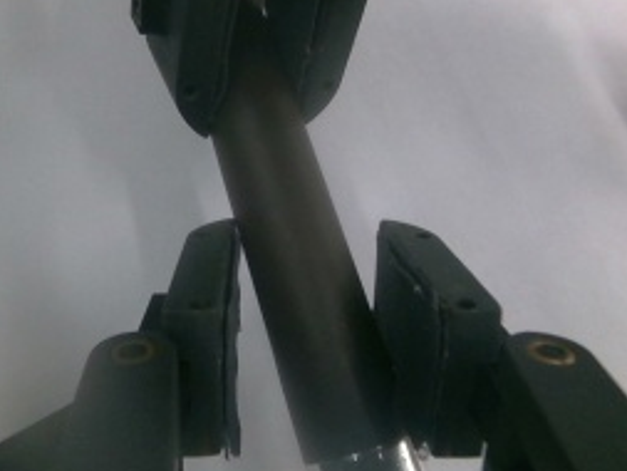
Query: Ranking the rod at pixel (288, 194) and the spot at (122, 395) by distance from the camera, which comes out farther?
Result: rod at pixel (288, 194)
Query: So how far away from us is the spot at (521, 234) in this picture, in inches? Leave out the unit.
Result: 7.3
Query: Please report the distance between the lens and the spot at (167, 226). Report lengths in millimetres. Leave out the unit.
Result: 152
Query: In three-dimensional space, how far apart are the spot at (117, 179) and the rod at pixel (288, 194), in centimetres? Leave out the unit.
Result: 8.7
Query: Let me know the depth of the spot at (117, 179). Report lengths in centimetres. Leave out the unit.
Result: 15.4
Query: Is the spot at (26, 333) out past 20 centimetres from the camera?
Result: No
